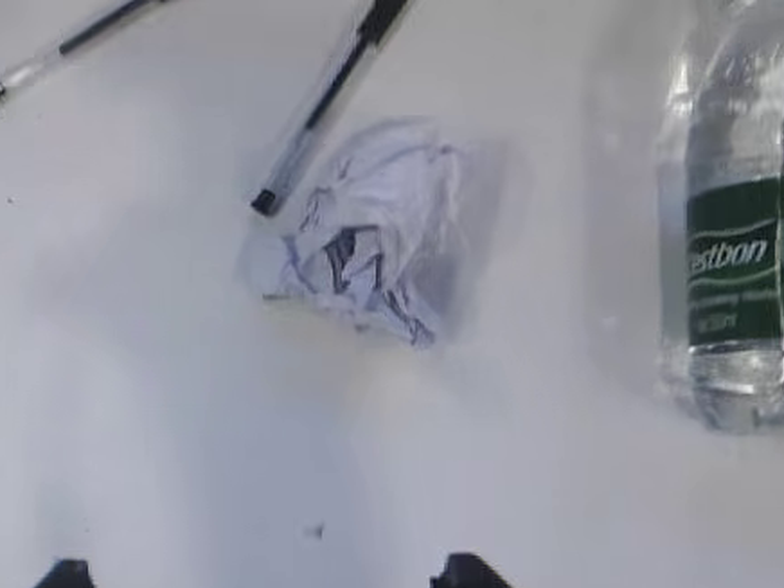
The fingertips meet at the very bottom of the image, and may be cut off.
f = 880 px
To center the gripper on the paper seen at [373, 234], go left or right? right
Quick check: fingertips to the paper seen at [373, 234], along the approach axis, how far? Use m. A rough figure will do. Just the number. 0.20
